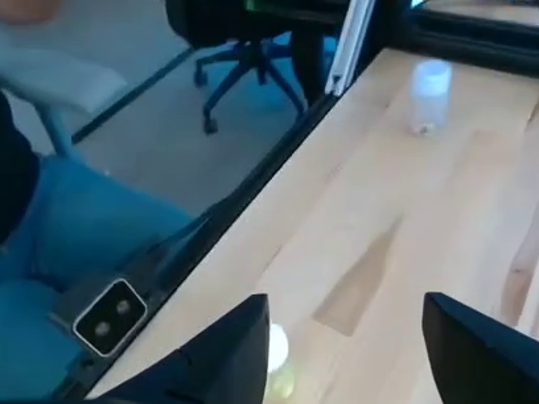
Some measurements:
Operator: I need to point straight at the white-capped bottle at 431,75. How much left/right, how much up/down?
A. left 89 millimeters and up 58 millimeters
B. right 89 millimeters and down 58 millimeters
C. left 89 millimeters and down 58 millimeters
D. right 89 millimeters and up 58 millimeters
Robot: D
